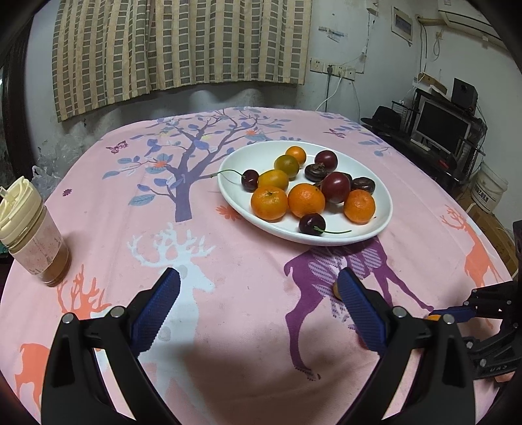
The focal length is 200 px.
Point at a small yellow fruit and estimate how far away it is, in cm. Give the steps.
Position in the image: (274, 177)
Endpoints: (259, 177), (288, 181)
Apparent span = sqrt((288 - 259)^2 + (181 - 177)^2) = 29 px
Actual span: about 3.8 cm
Depth = focal length * actual span / apparent span = 200 * 3.8 / 29 = 26.2 cm
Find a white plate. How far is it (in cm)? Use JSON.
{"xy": [258, 157], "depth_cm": 33.9}
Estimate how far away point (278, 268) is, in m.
0.194
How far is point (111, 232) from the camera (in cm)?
21.1
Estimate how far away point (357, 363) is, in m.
0.120
